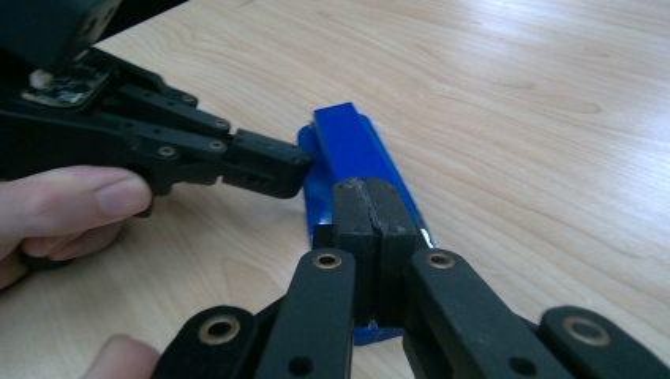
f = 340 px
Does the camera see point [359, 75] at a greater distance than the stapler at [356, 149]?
yes
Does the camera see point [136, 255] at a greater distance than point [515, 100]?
no
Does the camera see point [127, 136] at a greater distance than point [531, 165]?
no
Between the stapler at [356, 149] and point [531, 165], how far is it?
4.1 inches
